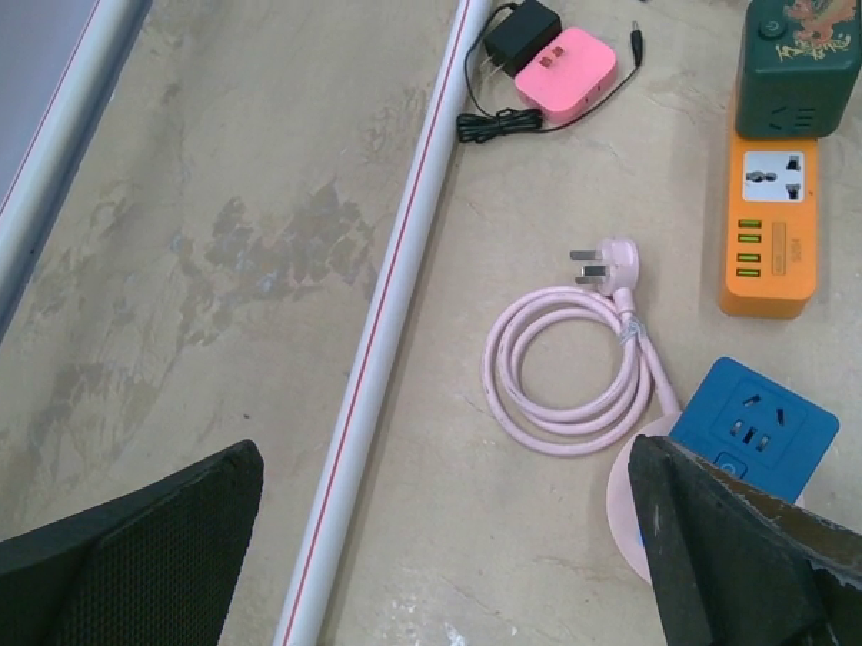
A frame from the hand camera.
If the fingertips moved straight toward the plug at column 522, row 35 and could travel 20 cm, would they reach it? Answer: No
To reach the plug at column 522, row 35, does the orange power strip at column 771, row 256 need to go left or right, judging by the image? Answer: left
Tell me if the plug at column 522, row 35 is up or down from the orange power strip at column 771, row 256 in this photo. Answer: up
